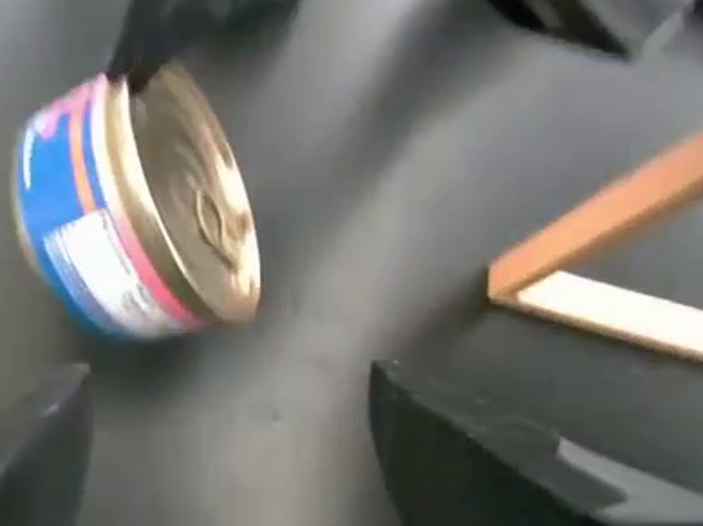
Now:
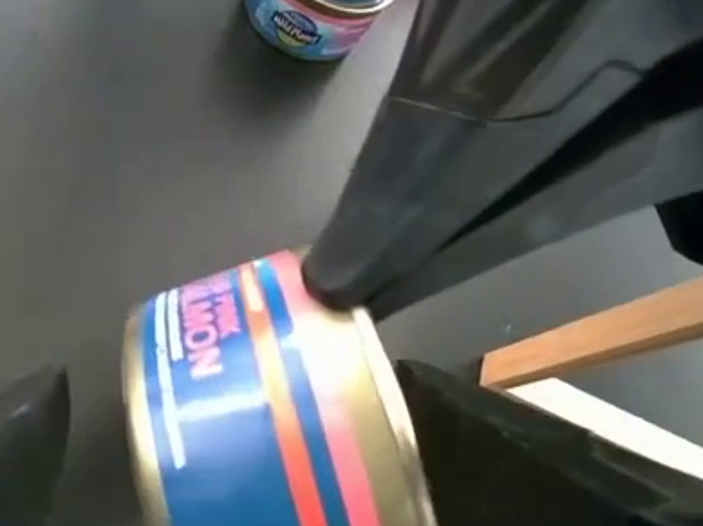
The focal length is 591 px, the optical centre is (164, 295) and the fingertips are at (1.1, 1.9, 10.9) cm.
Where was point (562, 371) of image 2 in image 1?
[571, 260]
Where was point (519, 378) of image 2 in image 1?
[526, 279]
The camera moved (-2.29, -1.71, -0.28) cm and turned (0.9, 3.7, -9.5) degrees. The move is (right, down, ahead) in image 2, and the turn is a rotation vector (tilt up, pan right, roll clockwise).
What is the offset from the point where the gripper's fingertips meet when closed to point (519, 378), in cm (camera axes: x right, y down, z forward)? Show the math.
Match in image 1: (526, 279)
Lens distortion: small
Corrected for the turn = (526, 279) rotated by (-0.9, -3.7, 9.5) degrees = (473, 343)
Shift in x = 473 - 519 = -46 px
Pixels from centre = 473 - 164 = 309 px
Depth = (focal length * move right - pixels from centre * move ahead) / shift = (591 * (-2.29) - 309 * (-0.28)) / (-46) = (-1353.39 - (-86.52)) / (-46) = -1266.87 / (-46) = 27.5 cm
Right of the camera ~ 16.7 cm
Down from the camera ~ 3.9 cm
Offset = (right, down, depth) - fingertips = (16.7, 3.9, 27.5) - (1.1, 1.9, 10.9) = (15.6, 2.0, 16.6) cm
Would closing now pinch that exact spot? no
